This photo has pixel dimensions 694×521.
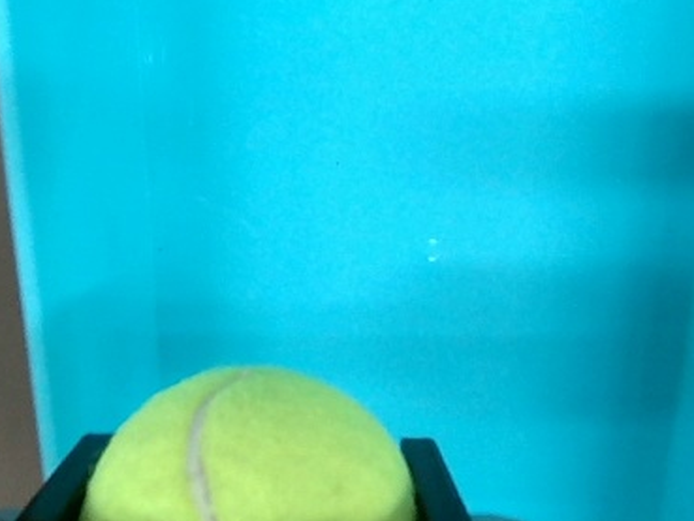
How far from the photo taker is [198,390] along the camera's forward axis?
0.450 ft

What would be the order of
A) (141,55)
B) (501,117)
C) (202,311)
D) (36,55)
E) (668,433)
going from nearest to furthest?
1. (36,55)
2. (141,55)
3. (501,117)
4. (202,311)
5. (668,433)

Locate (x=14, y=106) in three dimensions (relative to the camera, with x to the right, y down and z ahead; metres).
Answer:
(-0.085, -0.039, 0.178)

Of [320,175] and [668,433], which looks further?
[668,433]

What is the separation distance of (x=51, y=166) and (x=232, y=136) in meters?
0.10

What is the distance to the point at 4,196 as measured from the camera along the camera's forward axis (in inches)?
11.52

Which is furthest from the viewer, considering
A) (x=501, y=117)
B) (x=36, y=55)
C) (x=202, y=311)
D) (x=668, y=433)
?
(x=668, y=433)

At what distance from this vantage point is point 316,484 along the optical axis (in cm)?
12.1

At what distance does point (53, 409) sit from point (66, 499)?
0.292ft

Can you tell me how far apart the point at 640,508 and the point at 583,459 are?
0.04 m

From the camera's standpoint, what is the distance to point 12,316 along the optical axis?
0.31 metres

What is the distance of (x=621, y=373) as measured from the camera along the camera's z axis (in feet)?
1.10

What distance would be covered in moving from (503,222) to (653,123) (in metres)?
0.07

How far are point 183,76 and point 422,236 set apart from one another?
118mm

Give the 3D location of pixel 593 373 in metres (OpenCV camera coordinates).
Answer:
(0.110, 0.050, 0.336)

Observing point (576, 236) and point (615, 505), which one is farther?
point (615, 505)

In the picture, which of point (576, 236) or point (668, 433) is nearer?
point (576, 236)

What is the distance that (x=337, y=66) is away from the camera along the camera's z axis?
0.28 metres

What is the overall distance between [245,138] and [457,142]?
0.284 ft

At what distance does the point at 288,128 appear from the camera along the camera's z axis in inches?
11.45

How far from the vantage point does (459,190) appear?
11.99 inches

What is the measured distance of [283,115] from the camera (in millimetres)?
289

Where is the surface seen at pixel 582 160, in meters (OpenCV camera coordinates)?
(0.097, -0.042, 0.303)
